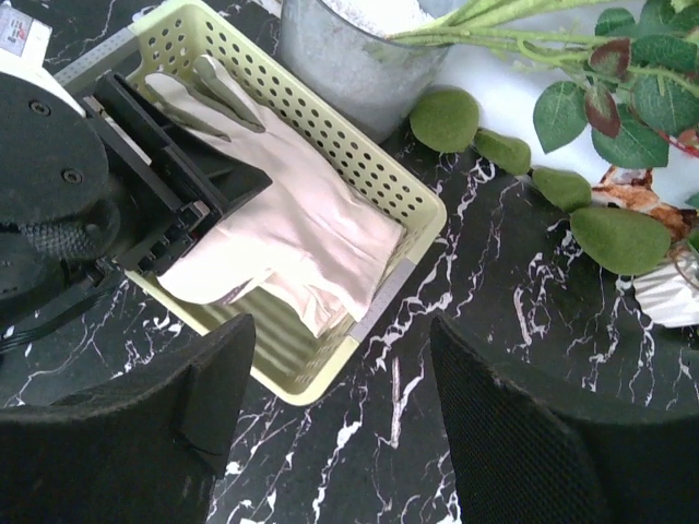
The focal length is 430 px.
* **gripper advance to level with the fabric near (309, 242):** 15.1 centimetres
* **Euclidean distance to the basket near (297, 365) from fingertips:** 23.5 centimetres
* **side offset the fabric near (309, 242):** left: 3.0 centimetres
